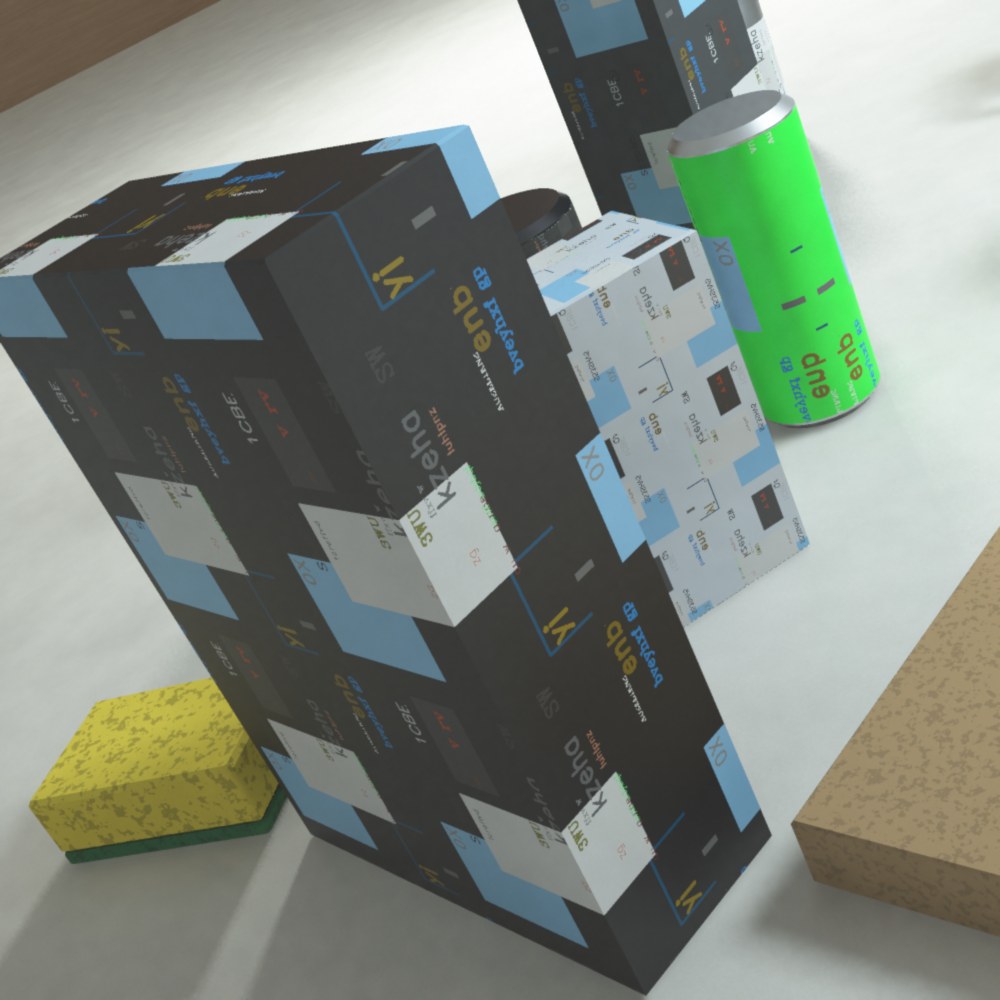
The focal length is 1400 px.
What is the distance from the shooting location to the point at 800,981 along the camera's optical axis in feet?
1.19

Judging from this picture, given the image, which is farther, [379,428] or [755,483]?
[755,483]

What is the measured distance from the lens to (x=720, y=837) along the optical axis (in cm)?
39.2

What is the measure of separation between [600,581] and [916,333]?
339 millimetres

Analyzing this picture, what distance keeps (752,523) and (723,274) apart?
11.8 centimetres

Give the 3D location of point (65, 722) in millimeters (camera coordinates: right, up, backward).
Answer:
(-200, -102, -645)

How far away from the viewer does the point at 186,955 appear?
1.540 feet

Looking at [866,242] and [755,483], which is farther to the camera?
[866,242]

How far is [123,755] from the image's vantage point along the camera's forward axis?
53.0cm

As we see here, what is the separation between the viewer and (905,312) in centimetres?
65.3

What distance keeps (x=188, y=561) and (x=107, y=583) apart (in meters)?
0.37

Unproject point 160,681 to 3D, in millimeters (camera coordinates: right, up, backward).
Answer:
(-155, -83, -641)

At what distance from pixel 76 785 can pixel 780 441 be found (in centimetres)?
31.7

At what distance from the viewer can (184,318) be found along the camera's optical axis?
0.32 metres

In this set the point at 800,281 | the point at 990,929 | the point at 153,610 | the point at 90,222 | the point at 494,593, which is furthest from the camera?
the point at 153,610

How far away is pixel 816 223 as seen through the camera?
0.56 meters

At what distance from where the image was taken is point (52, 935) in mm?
509

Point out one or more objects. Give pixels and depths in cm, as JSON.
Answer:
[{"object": "box", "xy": [395, 532], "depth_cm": 31.1}]
